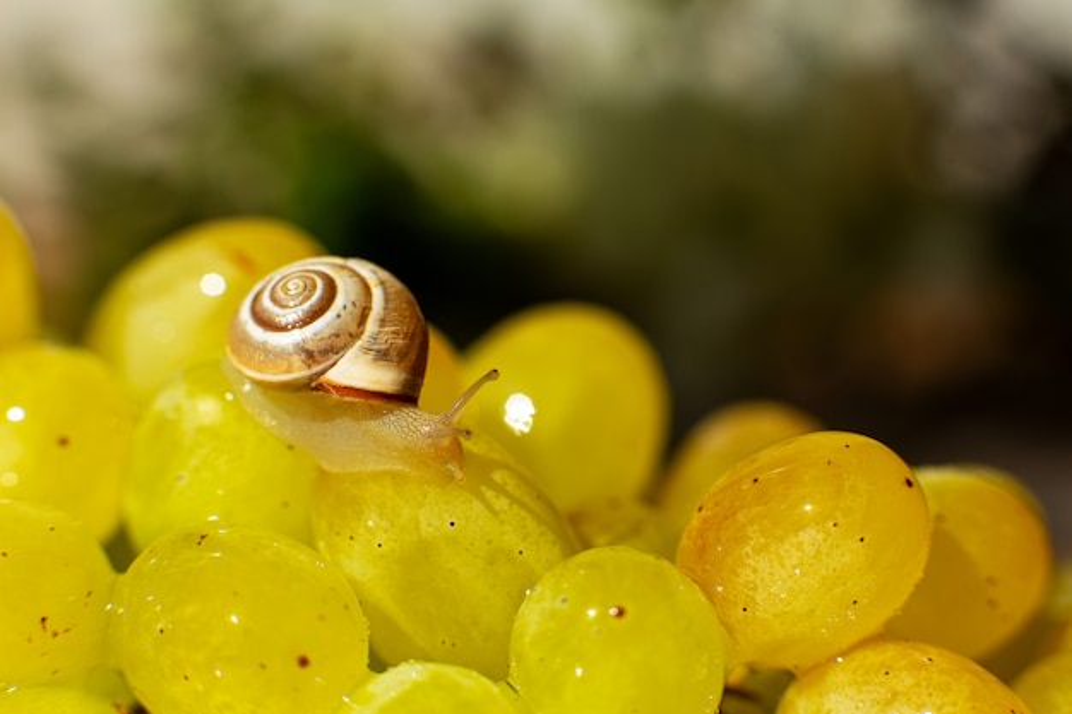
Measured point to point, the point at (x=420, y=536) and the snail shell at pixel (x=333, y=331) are 1.7 cm apart.
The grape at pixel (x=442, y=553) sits 12.7 cm from the camera.
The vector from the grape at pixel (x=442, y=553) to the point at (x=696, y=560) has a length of 1.8 cm.
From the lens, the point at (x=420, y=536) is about 12.6 cm away.
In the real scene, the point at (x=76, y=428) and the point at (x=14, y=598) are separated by 1.8 cm, point to point.
